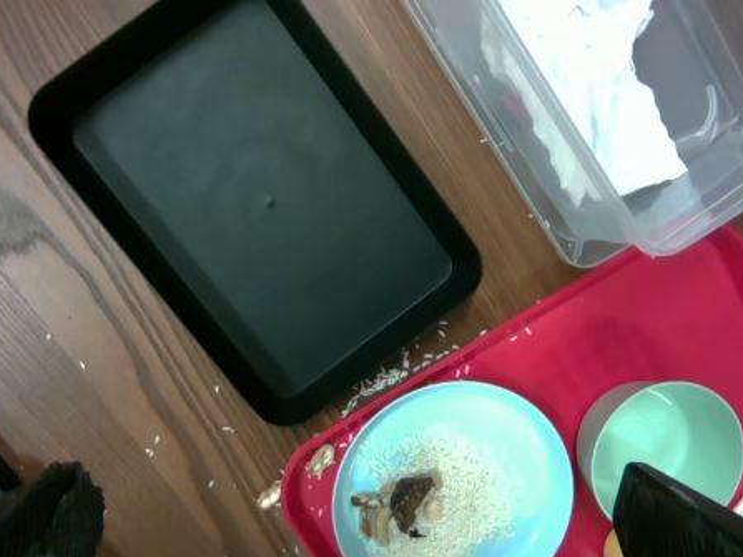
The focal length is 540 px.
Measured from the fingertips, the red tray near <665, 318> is 16.5 inches away.
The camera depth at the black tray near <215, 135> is 15.3 inches.
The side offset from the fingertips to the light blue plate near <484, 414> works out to 3.8 inches right.
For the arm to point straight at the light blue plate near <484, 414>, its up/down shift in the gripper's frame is 7.5 inches down.
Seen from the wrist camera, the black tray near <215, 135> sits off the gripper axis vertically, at 0.3 inches up.
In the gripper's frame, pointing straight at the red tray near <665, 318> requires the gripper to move down.
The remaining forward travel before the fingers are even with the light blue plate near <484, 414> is 10.5 inches.
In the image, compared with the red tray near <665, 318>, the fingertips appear lower.
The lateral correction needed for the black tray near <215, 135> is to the left.
